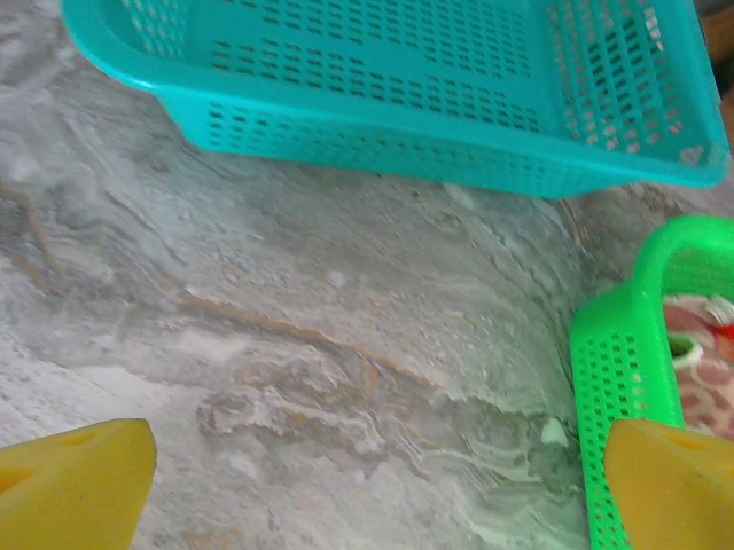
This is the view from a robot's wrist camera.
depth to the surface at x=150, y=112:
26 centimeters
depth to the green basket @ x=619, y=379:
25 centimeters
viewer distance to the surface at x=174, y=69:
16 centimeters
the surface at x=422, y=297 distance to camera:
29 centimeters
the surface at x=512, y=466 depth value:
28 centimeters
